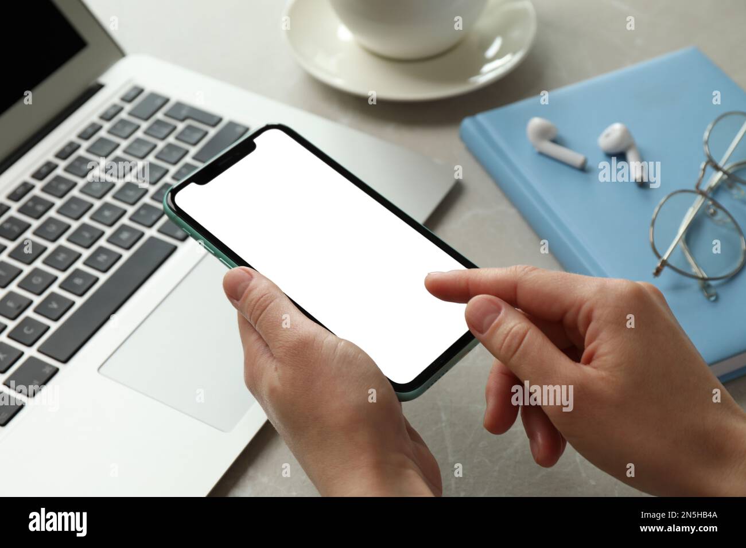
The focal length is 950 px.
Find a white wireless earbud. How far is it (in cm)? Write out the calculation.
Position in the image: (549, 148)
Edges: (528, 123), (584, 168)
Size in pixels = √((584 − 528)² + (168 − 123)²) = 72 px
Actual size ≈ 3.9 cm
Depth = focal length × actual size ÷ size in pixels = 950 × 3.9 ÷ 72 = 51.5 cm
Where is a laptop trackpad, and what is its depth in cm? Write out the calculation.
Position in the image: (189, 352)
Edges: (191, 416), (202, 258)
Size in pixels = √((202 − 191)² + (416 − 258)²) = 158 px
Actual size ≈ 7.4 cm
Depth = focal length × actual size ÷ size in pixels = 950 × 7.4 ÷ 158 = 44.5 cm
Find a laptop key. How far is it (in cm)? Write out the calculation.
Position in the image: (106, 299)
Edges: (49, 356), (167, 242)
Size in pixels = √((167 − 49)² + (356 − 242)²) = 164 px
Actual size ≈ 8.0 cm
Depth = focal length × actual size ÷ size in pixels = 950 × 8.0 ÷ 164 = 46.3 cm
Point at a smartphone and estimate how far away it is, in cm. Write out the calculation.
Position in the image: (329, 250)
Edges: (210, 160), (465, 352)
Size in pixels = √((465 − 210)² + (352 − 160)²) = 319 px
Actual size ≈ 14.6 cm
Depth = focal length × actual size ÷ size in pixels = 950 × 14.6 ÷ 319 = 43.5 cm
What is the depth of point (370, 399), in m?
0.373
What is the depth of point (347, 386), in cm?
37.3
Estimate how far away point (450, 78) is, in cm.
55.8
